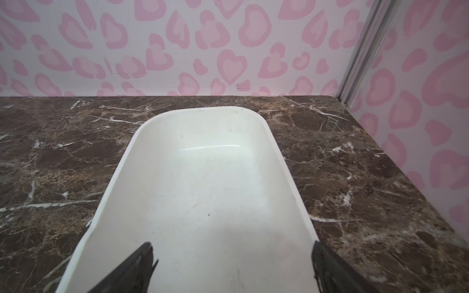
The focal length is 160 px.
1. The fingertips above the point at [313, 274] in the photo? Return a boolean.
True
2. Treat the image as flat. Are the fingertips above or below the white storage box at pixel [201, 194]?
Below
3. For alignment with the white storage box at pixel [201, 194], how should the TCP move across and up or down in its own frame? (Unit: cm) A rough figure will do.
Left by 4 cm, then down by 6 cm
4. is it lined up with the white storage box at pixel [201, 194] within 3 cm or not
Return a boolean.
False
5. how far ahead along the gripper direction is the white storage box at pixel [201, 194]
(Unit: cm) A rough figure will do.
10 cm
